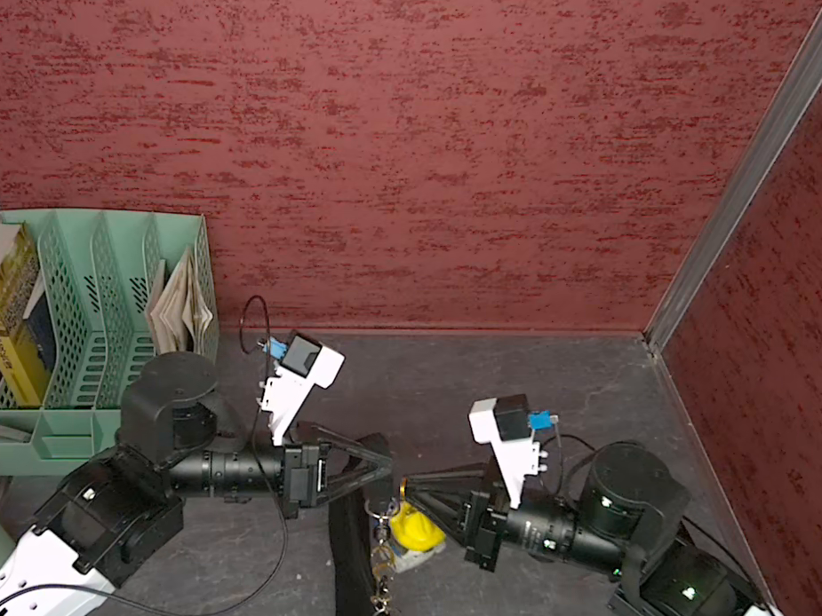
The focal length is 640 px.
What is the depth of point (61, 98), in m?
0.919
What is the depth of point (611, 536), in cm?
51.2
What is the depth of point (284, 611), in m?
0.893
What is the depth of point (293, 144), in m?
0.966
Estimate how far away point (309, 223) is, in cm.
108.2
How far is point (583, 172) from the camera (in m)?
1.006
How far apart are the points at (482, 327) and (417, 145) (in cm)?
42.3
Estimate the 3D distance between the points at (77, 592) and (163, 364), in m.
0.171
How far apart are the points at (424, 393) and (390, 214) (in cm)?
31.7
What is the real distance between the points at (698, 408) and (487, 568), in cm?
81.1
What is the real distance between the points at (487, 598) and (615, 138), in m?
0.705
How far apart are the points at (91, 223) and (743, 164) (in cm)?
101.4
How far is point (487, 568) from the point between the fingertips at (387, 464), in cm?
12.4
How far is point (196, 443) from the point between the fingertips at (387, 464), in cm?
17.4
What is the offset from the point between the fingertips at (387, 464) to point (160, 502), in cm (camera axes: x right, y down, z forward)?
-18.4, 2.2, -6.6
